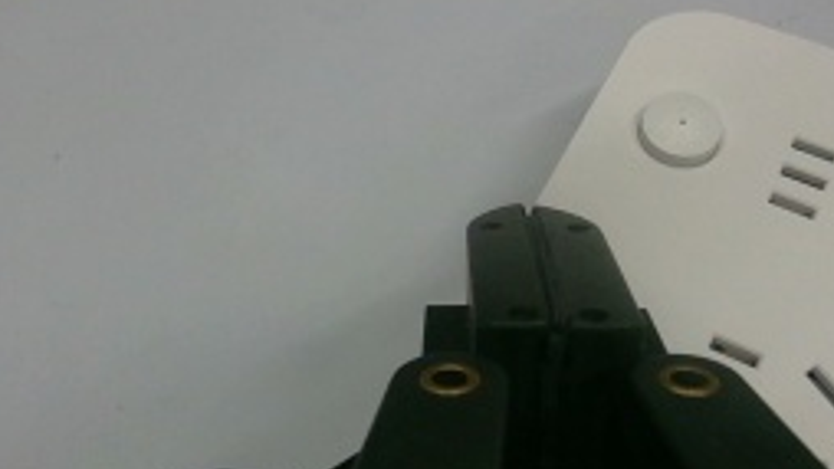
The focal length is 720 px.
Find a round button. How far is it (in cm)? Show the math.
Location: (681, 122)
Edges: (642, 111), (718, 149)
Apparent span = sqrt((718 - 642)^2 + (149 - 111)^2) = 85 px
True span: about 1.5 cm
Distance from the camera = focal length * true span / apparent span = 720 * 1.5 / 85 = 12.7 cm
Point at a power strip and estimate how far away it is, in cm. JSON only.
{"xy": [776, 168], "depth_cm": 12.5}
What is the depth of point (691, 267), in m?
0.118
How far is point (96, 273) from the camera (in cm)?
15.4
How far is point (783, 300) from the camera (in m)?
0.115
